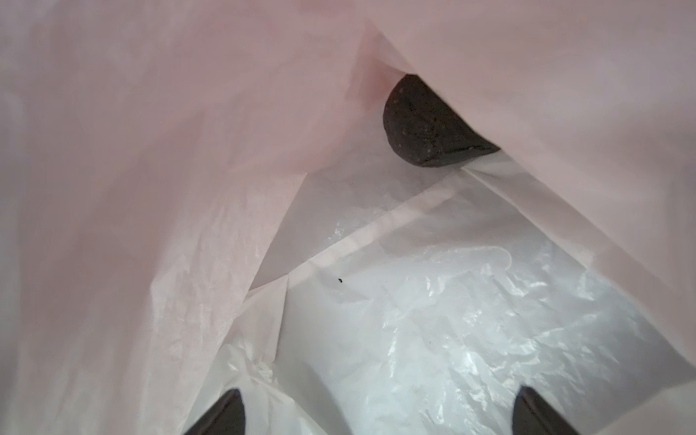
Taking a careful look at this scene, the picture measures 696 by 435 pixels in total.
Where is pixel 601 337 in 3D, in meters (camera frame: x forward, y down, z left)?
(0.148, 0.053, -0.120)

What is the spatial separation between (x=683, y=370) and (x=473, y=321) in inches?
3.60

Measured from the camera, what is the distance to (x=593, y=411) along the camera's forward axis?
148mm

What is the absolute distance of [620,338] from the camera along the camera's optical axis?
0.471 feet

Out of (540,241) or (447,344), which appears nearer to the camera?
(540,241)

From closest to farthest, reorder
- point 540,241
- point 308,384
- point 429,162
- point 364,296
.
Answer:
point 540,241 → point 429,162 → point 364,296 → point 308,384

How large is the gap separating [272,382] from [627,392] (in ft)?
0.909

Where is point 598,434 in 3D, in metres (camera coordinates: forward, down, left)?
(0.146, 0.094, -0.116)

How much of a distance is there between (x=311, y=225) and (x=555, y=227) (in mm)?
198

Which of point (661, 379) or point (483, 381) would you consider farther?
point (483, 381)

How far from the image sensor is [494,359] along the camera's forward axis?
182 millimetres

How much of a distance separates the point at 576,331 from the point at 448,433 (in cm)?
9.6

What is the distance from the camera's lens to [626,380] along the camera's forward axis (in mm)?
141

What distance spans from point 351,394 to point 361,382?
0.047 feet

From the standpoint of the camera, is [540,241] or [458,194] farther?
[458,194]

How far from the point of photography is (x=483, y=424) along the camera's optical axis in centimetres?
18.3

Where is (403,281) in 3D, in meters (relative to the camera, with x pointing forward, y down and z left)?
(0.229, 0.041, -0.039)

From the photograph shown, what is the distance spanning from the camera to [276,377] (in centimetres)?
32.1

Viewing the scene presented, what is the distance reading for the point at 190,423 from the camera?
34.8cm

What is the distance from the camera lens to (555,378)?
0.525 feet

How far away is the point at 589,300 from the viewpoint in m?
0.153

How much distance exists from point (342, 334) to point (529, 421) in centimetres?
19.5

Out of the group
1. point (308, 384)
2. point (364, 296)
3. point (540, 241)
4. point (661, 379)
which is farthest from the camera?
point (308, 384)
